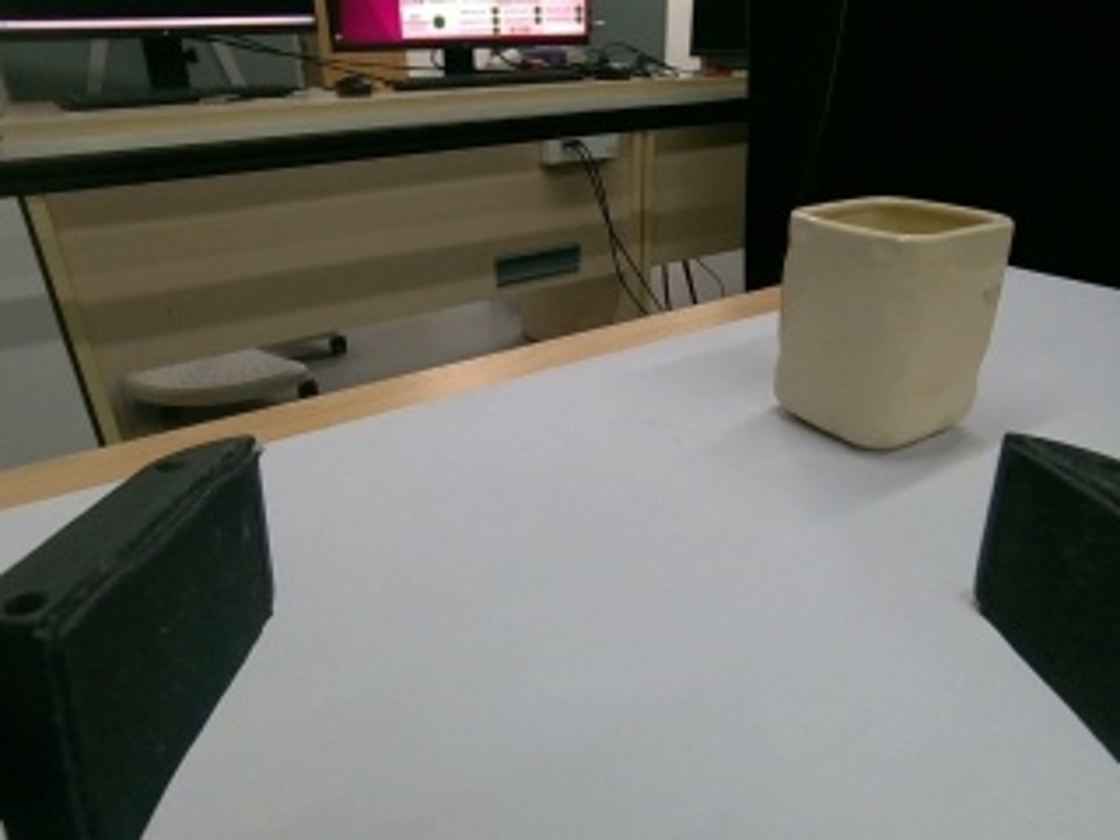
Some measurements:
Question: Before I pick it up, is the cup at 897,260 wider than 20 centimeters? (Y/N)
Answer: N

Question: Depth reading at the cup at 897,260, in centimetres?
Answer: Looks like 32.7 centimeters.

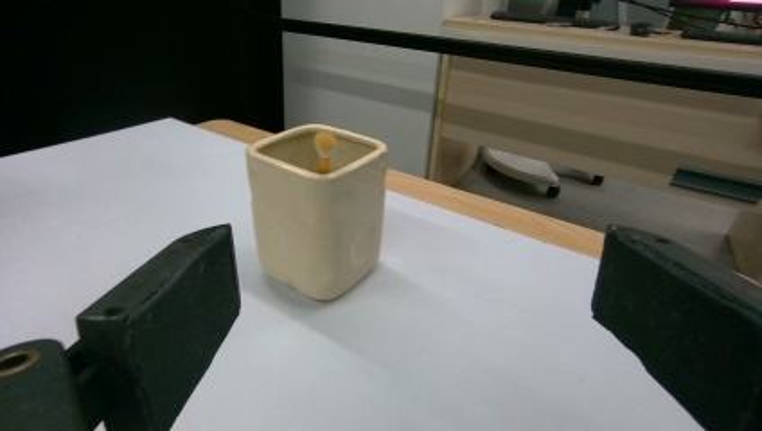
Question: Depth reading at the cup at 315,211, in centimetres?
Answer: Looks like 24.4 centimeters.

